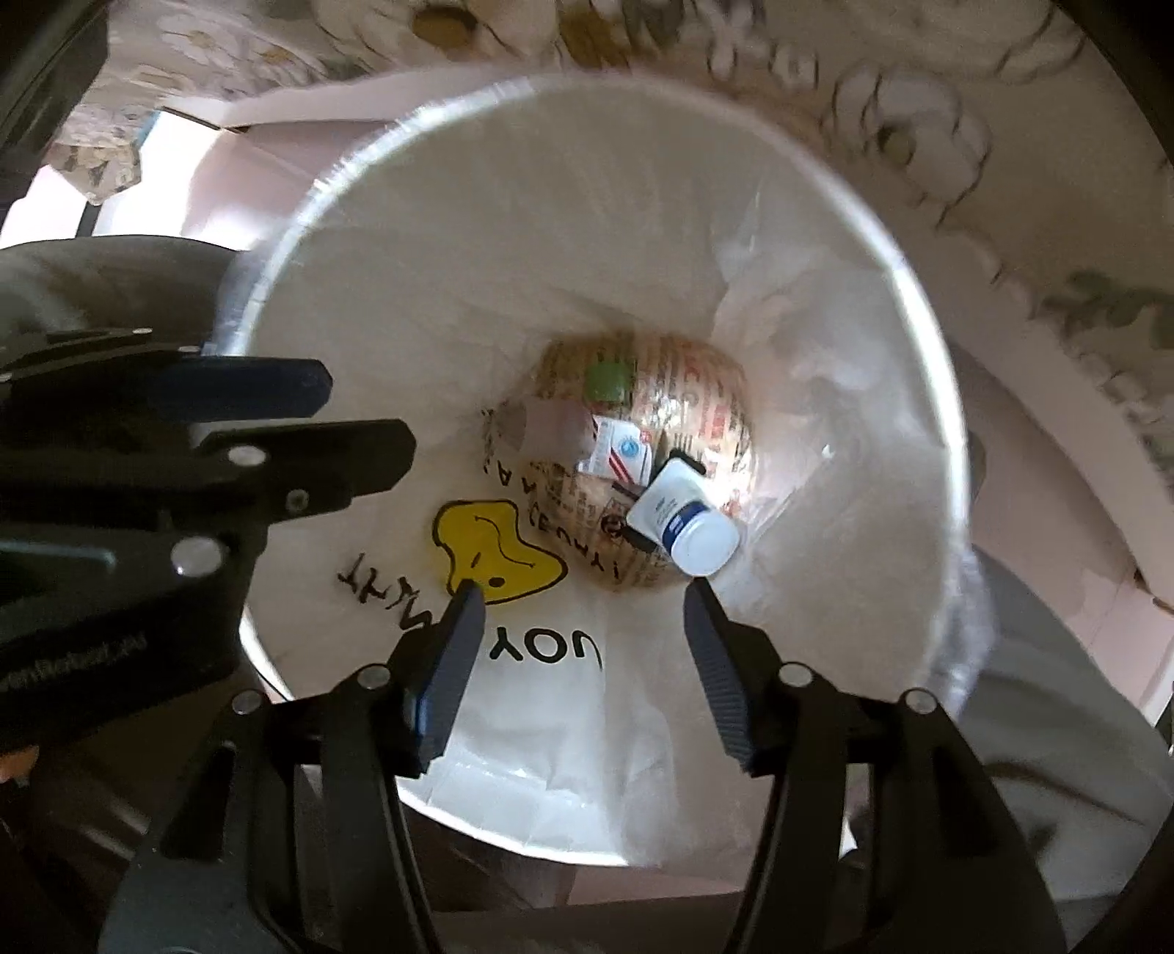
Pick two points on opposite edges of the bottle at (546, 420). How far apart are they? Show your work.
Actual span ≈ 4.9 cm
Edge pixels: (537, 461), (551, 399)
Apparent span = √((551 - 537)² + (461 - 399)²) = 64 px
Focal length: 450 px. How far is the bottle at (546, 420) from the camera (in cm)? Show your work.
Depth = focal length · actual span / apparent span = 450 · 4.9 / 64 = 34.5 cm
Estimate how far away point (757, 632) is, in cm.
9.1
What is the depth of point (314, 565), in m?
0.176
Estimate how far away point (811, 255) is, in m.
0.096
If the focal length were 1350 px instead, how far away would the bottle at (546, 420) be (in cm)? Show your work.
Depth = focal length · actual span / apparent span = 1350 · 4.9 / 64 = 103.4 cm
